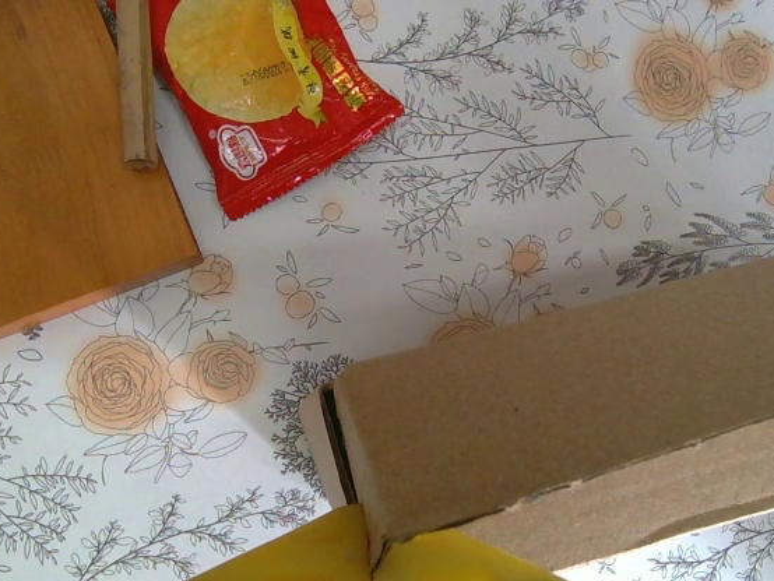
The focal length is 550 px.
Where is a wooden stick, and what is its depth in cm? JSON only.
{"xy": [133, 28], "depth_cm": 20.0}
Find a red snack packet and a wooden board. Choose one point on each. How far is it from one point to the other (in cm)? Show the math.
Red snack packet: pixel (273, 119), depth ≈ 21.9 cm
Wooden board: pixel (34, 224), depth ≈ 20.1 cm
Difference across the image ≈ 9.8 cm
Depth difference = 21.9 − 20.1 = 1.8 cm
Total distance = √(difference across the image² + depth difference²) = √(9.8² + 1.8²) = 10.0 cm
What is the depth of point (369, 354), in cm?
23.6
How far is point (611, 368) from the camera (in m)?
0.099
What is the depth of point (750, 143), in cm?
26.8
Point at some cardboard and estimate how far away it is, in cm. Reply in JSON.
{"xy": [593, 432], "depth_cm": 8.5}
